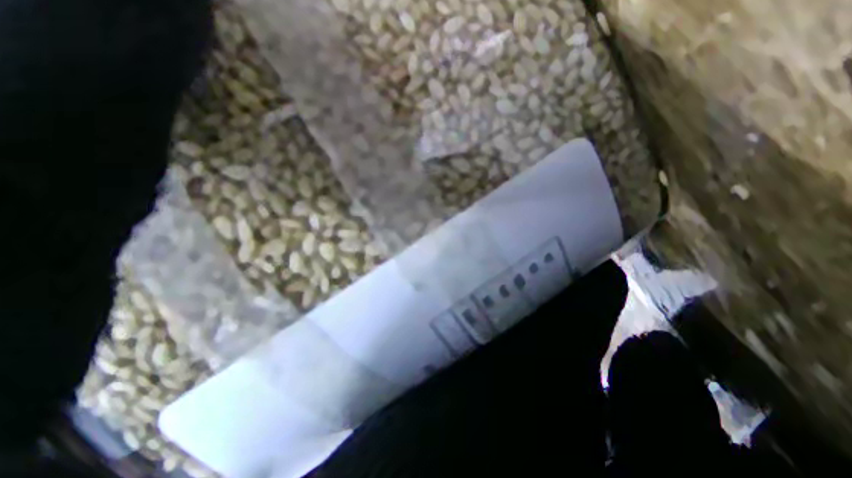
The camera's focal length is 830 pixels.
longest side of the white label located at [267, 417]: 6.1 cm
